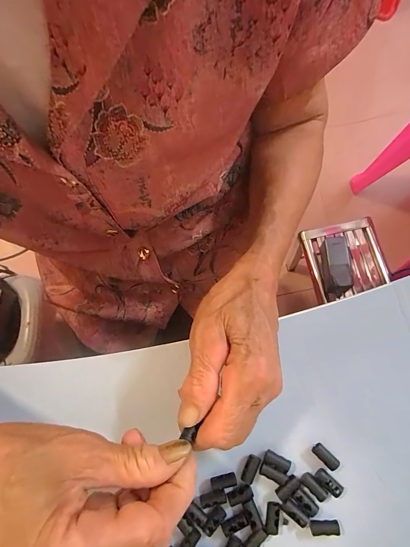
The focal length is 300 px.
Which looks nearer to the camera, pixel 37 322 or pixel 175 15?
pixel 175 15

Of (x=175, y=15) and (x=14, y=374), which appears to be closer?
(x=175, y=15)

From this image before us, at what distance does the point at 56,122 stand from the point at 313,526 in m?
0.290

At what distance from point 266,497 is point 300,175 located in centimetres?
27.0

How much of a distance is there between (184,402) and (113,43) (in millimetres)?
177

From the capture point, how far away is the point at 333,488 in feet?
0.595

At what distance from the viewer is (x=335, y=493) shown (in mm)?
180

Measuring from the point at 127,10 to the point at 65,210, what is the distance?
14.7 cm

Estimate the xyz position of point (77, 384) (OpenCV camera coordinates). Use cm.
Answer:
(-10.6, 9.4, 23.8)

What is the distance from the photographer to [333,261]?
0.729m

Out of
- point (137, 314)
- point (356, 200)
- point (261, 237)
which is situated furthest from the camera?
point (356, 200)

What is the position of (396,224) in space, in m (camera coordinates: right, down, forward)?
(0.657, -0.158, 1.040)

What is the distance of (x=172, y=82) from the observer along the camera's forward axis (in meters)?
0.174

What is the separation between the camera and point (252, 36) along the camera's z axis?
174 millimetres

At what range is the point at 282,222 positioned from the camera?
0.255 metres

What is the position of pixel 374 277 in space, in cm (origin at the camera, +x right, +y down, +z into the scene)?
(44.1, 1.7, 76.9)

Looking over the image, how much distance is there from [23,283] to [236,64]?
746mm

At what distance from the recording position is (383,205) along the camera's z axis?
3.543ft

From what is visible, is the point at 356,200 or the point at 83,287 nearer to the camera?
the point at 83,287

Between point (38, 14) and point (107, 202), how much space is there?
0.327 ft

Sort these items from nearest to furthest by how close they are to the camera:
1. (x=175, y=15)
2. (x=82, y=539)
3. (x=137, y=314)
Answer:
(x=82, y=539), (x=175, y=15), (x=137, y=314)

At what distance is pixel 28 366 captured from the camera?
0.244m

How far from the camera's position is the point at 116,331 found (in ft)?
1.280
